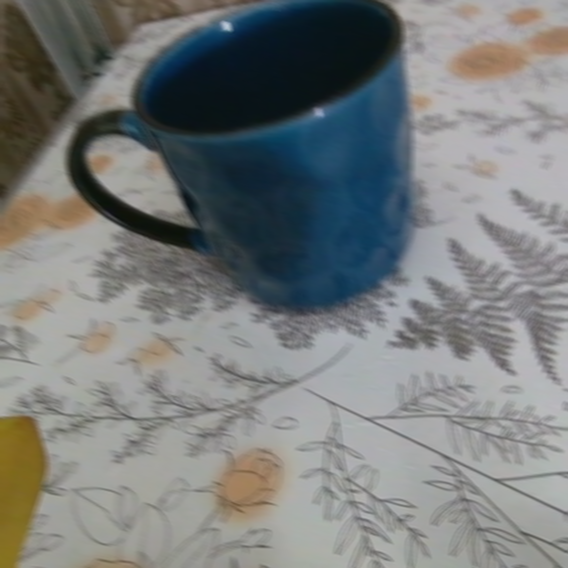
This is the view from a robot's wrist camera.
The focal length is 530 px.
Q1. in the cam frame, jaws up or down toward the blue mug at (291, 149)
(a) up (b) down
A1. a

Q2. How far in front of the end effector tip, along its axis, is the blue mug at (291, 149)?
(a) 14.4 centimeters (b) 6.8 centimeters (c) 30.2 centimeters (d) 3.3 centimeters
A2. b

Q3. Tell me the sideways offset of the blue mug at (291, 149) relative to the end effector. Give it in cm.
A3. 0.3 centimeters left

